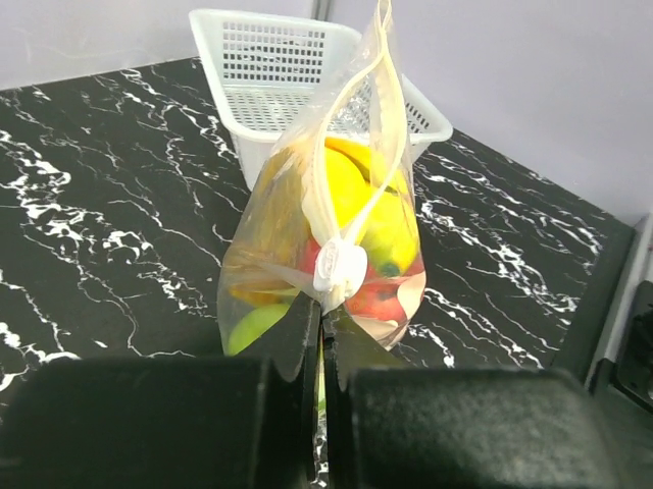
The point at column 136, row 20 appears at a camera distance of 59.0 cm.
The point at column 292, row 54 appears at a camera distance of 64.2 cm.
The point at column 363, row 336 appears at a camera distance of 10.2 cm.
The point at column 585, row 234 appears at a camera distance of 56.0 cm.
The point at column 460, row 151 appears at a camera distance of 65.6 cm.
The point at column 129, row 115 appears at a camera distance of 52.8 cm.
